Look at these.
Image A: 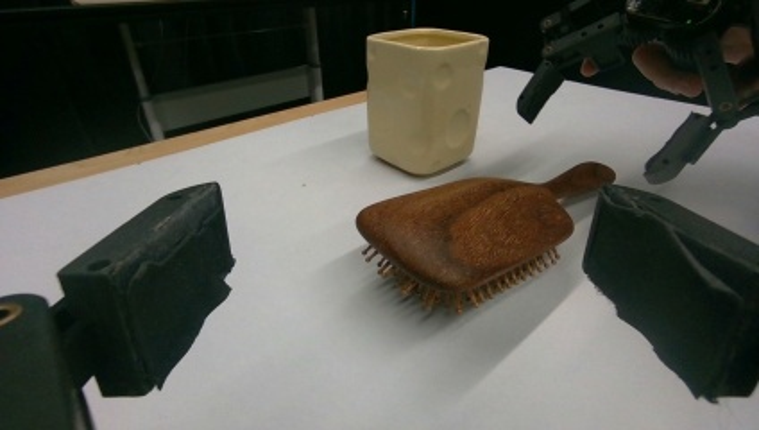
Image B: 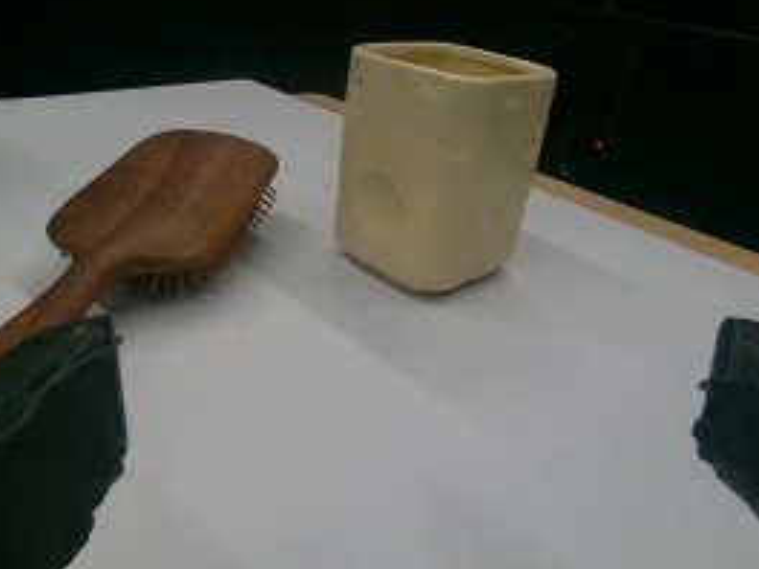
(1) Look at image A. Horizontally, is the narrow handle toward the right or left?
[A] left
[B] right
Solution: B
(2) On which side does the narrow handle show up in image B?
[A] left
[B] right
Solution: A
